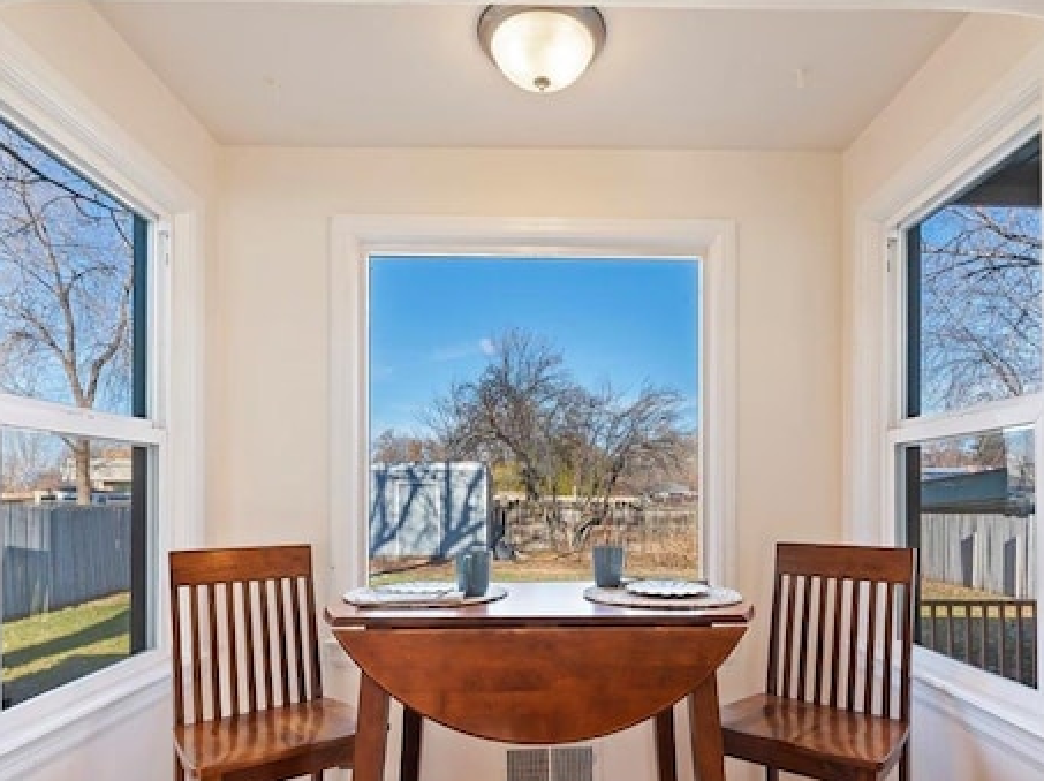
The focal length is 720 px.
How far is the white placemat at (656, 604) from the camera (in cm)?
169.4
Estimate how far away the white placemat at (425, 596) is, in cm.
170.9
